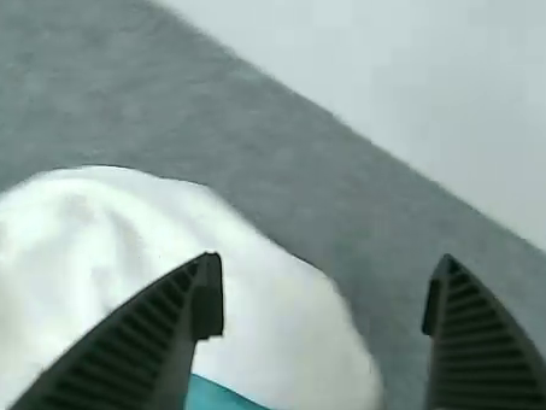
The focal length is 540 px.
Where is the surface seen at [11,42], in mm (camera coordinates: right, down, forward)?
(-180, -112, 366)

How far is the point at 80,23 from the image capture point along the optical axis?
0.39 metres

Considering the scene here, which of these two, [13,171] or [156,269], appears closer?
[156,269]

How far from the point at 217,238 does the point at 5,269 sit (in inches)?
3.91

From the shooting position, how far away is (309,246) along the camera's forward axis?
376 mm

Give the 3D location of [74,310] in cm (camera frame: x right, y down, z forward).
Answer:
(-9.0, 4.8, 24.7)

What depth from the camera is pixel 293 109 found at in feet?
1.38

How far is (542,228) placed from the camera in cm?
42.4

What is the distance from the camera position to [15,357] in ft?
0.76

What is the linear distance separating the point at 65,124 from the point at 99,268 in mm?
142

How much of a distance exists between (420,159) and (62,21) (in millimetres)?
287

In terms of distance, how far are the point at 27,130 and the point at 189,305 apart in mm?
282

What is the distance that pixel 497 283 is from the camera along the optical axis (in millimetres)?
413

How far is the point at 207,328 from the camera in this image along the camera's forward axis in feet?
0.39

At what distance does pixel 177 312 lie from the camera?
0.11 metres

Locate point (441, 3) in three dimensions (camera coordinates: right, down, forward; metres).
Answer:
(0.102, -0.122, 0.329)

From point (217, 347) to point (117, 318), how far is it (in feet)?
0.55

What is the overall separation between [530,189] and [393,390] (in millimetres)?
175

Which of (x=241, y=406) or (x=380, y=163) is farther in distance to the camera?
(x=380, y=163)

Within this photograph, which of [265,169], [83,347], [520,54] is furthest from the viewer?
[265,169]

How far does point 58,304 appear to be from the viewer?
9.66 inches

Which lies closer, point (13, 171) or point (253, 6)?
point (13, 171)

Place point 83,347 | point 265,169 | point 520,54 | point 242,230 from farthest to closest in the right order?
point 265,169 → point 520,54 → point 242,230 → point 83,347
